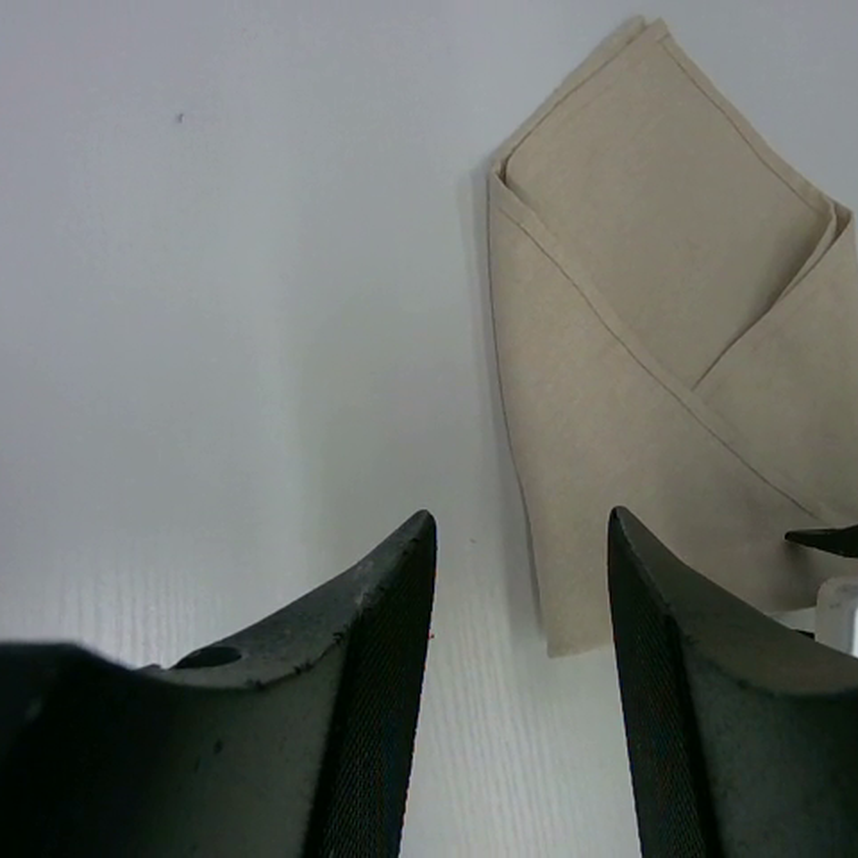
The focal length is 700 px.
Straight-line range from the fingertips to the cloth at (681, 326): 0.261 m.
